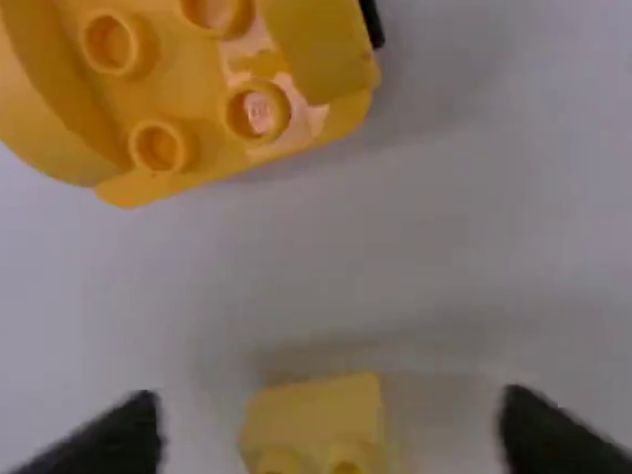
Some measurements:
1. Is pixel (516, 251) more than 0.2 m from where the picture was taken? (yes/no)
No
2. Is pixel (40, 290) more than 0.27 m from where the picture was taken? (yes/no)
No
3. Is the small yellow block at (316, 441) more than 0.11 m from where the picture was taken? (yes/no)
No
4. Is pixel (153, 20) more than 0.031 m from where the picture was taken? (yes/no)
Yes
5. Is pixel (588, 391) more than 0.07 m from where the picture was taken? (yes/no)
Yes
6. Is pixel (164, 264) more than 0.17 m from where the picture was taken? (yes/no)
No
